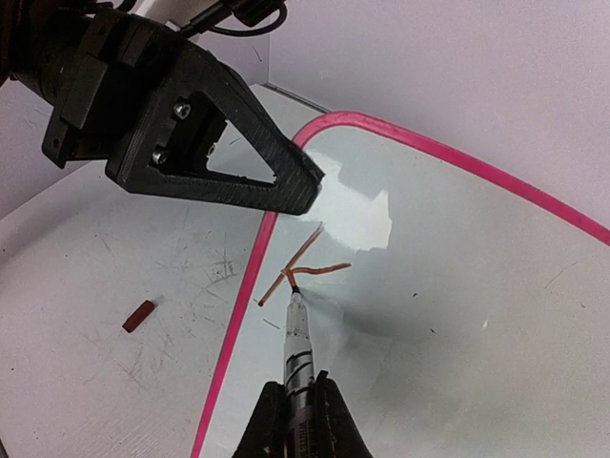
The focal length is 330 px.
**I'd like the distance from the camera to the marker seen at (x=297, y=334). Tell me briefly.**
114 millimetres.

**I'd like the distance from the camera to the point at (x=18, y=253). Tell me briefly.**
356 millimetres.

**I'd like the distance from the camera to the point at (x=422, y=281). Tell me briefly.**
124 millimetres.

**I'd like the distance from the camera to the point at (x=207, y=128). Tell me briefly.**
145 millimetres.

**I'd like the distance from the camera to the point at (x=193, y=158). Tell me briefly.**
150 millimetres.

